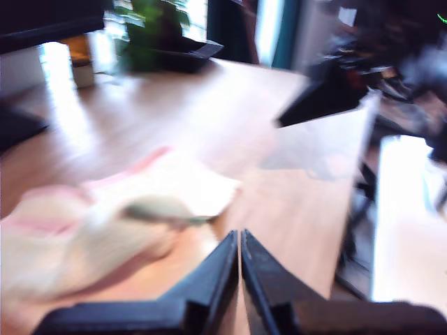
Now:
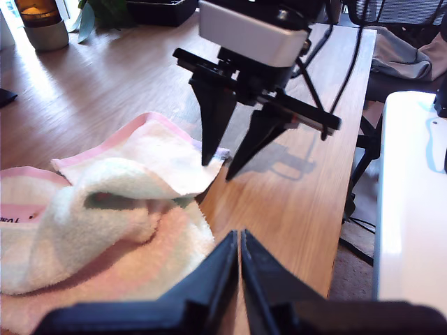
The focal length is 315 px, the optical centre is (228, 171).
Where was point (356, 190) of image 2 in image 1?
[358, 234]
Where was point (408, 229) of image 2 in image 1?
[402, 257]
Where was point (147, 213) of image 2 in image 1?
[166, 230]
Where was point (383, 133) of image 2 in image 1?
[379, 173]
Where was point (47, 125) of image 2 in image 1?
[75, 152]
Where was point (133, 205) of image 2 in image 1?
[156, 221]
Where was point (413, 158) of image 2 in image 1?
[406, 195]
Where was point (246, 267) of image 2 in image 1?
on the gripper
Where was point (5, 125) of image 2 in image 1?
[37, 151]
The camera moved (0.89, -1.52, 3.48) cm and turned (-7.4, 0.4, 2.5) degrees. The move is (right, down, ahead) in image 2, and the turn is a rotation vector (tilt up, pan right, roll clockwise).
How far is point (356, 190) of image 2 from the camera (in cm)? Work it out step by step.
Match in image 1: (358, 234)
Lens distortion: small
Without the rotation = (358, 234) rotated by (7.4, -0.4, -2.5) degrees = (355, 187)
Disparity in y = 187 - 190 = -3 px, too small to triangulate
Estimated depth ≈ 139.5 cm
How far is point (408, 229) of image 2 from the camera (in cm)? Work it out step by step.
Match in image 1: (402, 257)
Lens distortion: small
Without the rotation = (402, 257) rotated by (7.4, -0.4, -2.5) degrees = (398, 207)
Disparity in y = 207 - 229 = -22 px
Pixels from centre = 207 - 171 = 36 px
Depth = (focal length * move down - pixels from centre * move ahead) / disparity = (315 * (-1.52) - 36 * 3.48) / (-22) = (-478.8 - 125.28) / (-22) = -604.08 / (-22) = 27.5 cm
